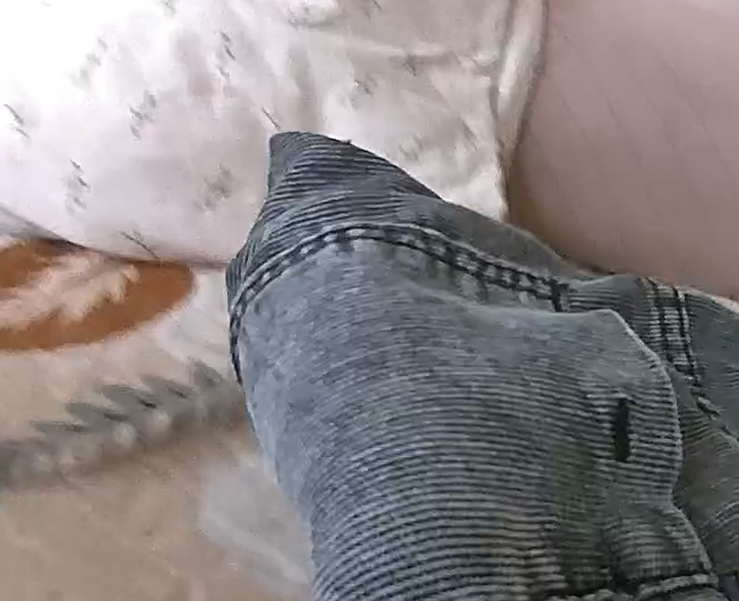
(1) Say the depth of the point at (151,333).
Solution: 32.8cm, roughly.
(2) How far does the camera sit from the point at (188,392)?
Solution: It's about 29.5cm away.
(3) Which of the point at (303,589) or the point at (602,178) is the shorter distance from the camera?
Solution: Closer: the point at (303,589)
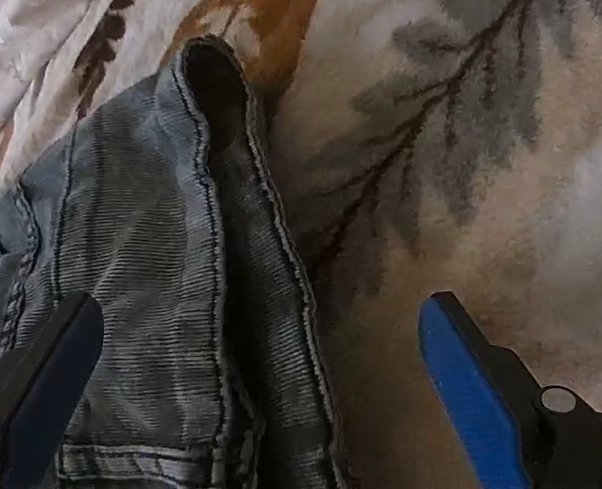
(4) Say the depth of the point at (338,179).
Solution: 15.5cm, roughly.
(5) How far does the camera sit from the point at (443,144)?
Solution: It's about 13.2cm away.
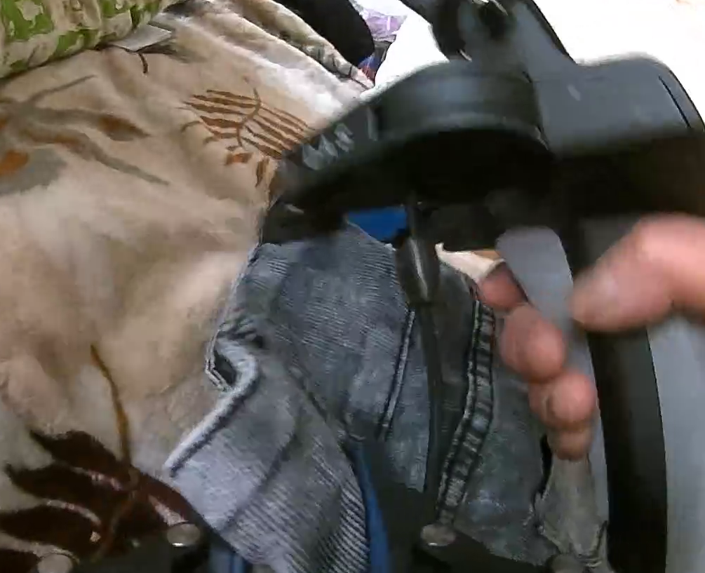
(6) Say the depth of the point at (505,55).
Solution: 8.9cm, roughly.
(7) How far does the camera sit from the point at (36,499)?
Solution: It's about 7.3cm away.
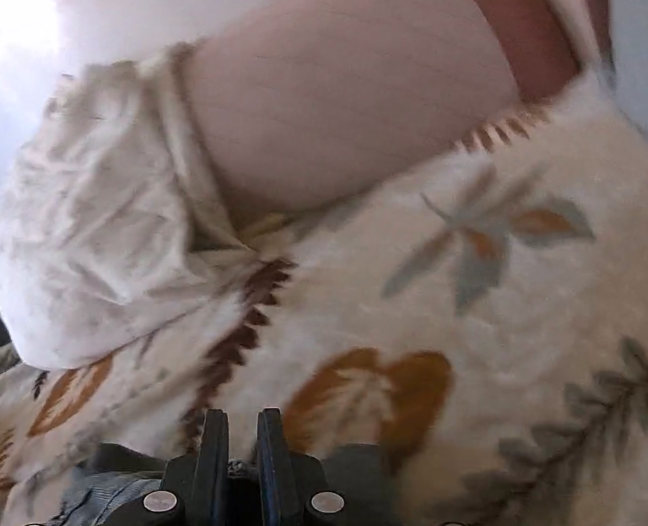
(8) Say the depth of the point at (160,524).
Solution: 6.1cm, roughly.
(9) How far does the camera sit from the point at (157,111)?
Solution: It's about 41.6cm away.
